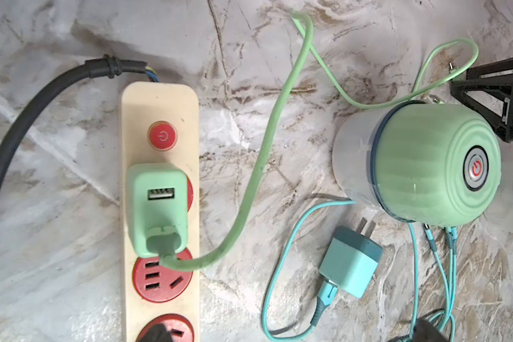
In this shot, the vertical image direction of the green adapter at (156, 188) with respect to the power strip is down.
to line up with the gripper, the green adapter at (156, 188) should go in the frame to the right.
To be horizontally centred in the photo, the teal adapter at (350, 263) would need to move left.
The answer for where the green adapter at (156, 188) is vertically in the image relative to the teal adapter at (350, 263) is up.
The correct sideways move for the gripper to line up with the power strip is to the left.
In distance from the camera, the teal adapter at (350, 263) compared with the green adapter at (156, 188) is farther.
